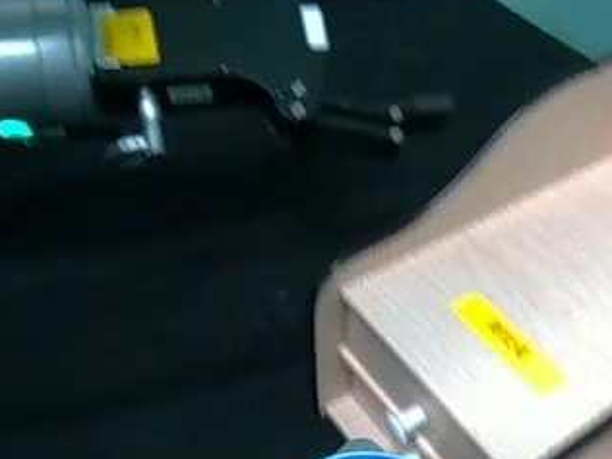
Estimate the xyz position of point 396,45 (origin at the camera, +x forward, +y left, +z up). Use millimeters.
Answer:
(594, -69, 137)

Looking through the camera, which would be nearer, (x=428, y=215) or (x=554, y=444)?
(x=554, y=444)

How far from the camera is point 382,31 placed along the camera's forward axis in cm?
60.8

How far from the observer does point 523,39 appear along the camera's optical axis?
0.600 m

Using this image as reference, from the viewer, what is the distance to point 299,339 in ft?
1.261

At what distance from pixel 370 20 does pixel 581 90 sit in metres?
0.333

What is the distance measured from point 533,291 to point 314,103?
11.6cm

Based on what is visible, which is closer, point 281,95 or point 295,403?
point 281,95

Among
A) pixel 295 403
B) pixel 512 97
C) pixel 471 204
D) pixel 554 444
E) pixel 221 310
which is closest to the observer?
pixel 554 444

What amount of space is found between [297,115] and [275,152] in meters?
0.183

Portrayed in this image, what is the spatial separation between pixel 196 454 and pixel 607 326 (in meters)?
0.184

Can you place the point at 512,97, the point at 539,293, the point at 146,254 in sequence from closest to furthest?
the point at 539,293, the point at 146,254, the point at 512,97

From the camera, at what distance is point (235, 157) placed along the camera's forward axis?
0.497 m

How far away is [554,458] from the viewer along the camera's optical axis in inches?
8.94

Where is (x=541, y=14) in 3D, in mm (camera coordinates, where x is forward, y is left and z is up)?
(617, -186, 168)

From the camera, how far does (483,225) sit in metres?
0.323

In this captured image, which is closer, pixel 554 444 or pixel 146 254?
pixel 554 444

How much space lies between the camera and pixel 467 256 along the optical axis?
311 millimetres

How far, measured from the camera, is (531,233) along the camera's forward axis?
0.320 m

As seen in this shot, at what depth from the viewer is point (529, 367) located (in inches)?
10.60

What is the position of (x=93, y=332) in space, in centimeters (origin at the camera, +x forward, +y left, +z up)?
(39.2, 10.9, -5.3)

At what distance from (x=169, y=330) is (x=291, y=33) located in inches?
6.27

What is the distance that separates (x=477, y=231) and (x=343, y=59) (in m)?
0.292
